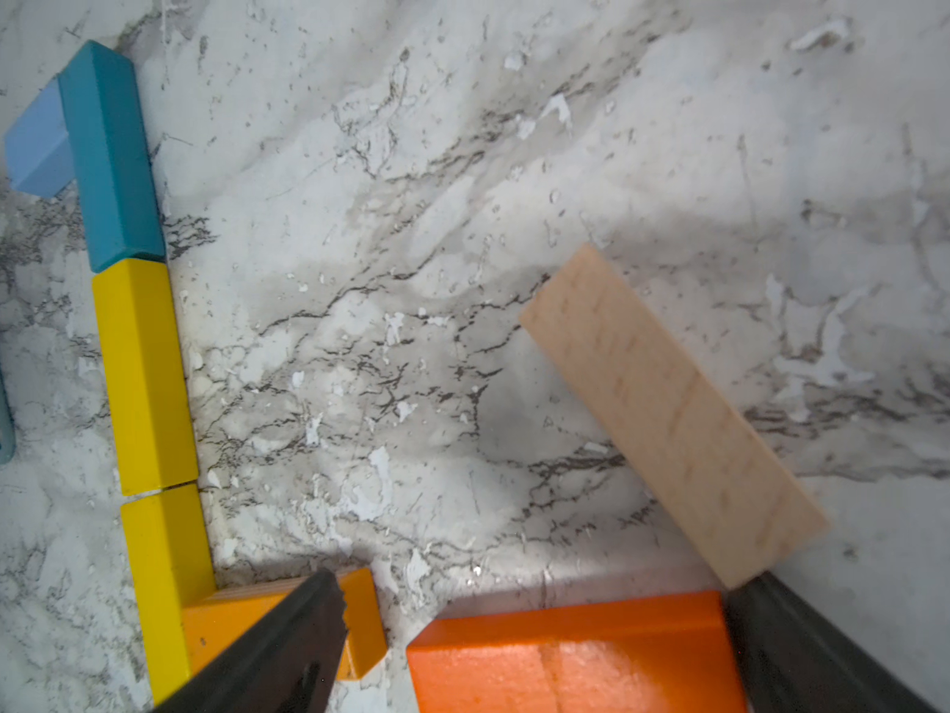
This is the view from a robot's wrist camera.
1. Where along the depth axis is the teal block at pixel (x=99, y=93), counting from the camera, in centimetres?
Depth: 17.5 centimetres.
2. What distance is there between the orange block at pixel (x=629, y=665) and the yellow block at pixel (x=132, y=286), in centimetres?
~22.4 centimetres
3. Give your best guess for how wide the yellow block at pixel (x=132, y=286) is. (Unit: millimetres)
Close to 32 millimetres.
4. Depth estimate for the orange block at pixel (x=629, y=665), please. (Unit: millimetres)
Depth: 94 millimetres.
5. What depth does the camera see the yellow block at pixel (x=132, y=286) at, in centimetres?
17.0 centimetres from the camera.
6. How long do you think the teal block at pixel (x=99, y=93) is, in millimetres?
Somewhere around 90 millimetres.
